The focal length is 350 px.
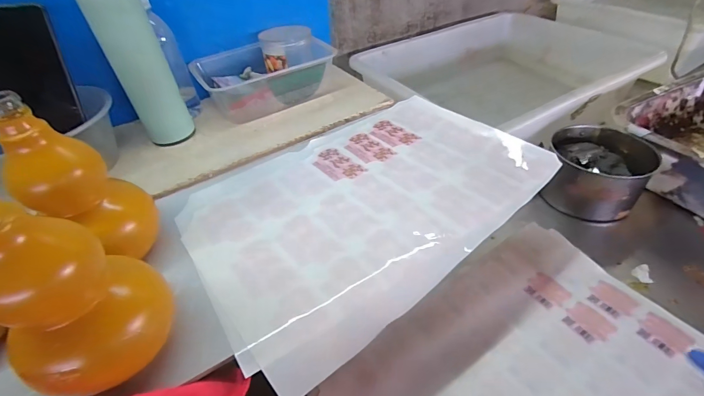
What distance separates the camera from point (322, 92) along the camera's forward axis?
0.572 metres

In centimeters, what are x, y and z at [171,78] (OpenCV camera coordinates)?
(-24.1, -15.9, 46.7)

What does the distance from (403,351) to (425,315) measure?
0.164 ft

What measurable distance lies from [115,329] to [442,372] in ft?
0.997

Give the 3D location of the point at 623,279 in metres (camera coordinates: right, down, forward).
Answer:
(0.345, 0.103, 0.444)

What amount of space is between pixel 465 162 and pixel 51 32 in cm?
49.1

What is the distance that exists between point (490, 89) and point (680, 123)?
1.130 ft

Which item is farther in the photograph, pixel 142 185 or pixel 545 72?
pixel 545 72

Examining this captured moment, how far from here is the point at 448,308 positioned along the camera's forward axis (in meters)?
0.423

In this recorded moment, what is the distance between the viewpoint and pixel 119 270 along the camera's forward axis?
257mm

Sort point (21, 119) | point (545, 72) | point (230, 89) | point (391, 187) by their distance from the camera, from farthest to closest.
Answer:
point (545, 72)
point (230, 89)
point (391, 187)
point (21, 119)

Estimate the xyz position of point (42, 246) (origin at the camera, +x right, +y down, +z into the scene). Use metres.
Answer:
(-0.184, 0.029, 0.208)

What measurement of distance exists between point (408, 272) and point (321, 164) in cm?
19.1

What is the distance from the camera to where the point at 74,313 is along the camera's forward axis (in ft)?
0.768

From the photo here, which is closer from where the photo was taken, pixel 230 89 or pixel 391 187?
pixel 391 187

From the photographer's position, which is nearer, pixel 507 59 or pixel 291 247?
pixel 291 247

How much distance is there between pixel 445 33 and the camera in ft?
2.559

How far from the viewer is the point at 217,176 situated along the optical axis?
452mm

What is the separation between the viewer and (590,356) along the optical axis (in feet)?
1.228

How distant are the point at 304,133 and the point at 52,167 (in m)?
0.293

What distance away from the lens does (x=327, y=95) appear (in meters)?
0.574

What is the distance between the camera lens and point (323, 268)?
34.0cm

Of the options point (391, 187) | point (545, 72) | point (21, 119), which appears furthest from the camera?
point (545, 72)
